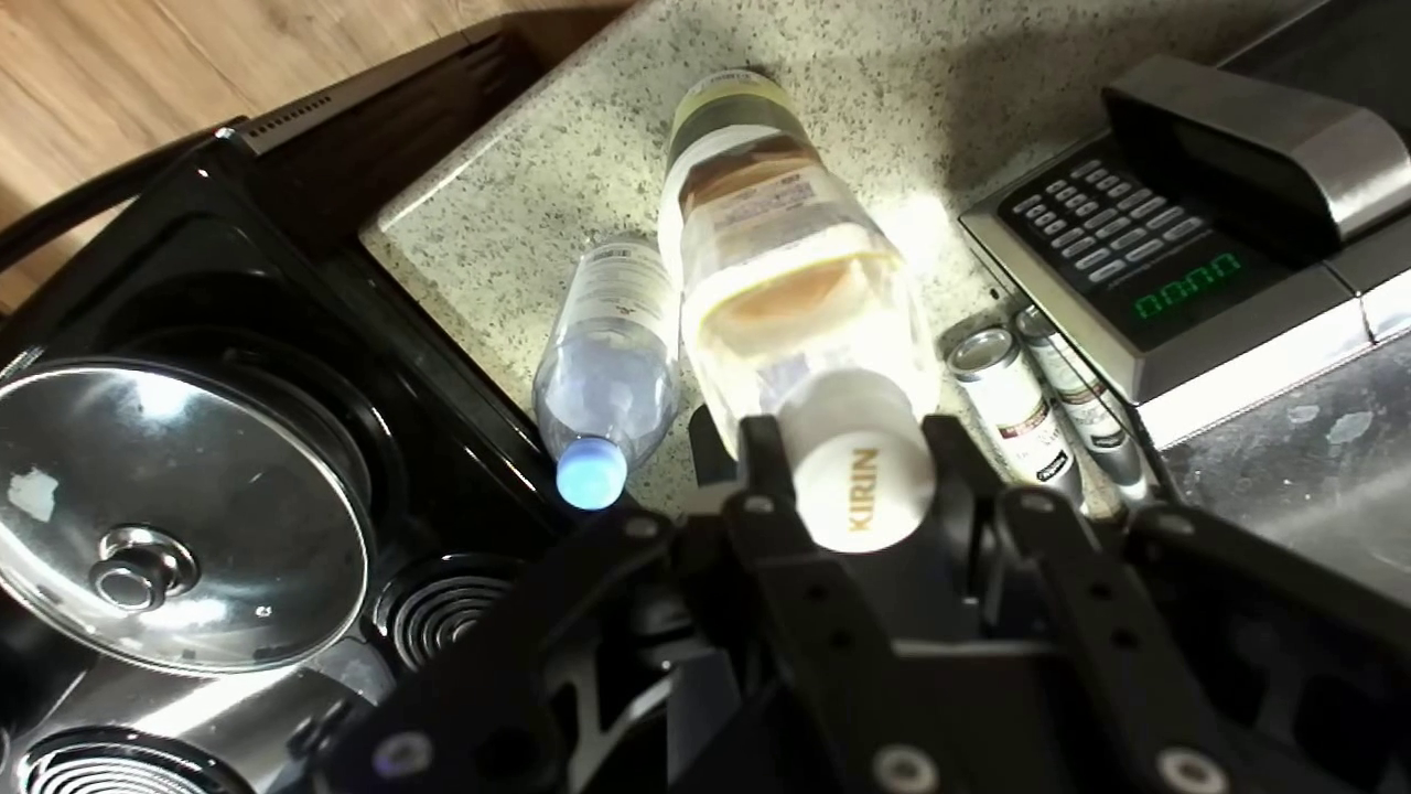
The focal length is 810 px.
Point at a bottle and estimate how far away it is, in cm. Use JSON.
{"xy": [604, 378], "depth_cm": 41.4}
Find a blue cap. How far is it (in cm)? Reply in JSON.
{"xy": [590, 461], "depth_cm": 37.3}
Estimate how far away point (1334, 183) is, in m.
0.312
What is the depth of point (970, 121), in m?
0.545
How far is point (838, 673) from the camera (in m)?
0.083
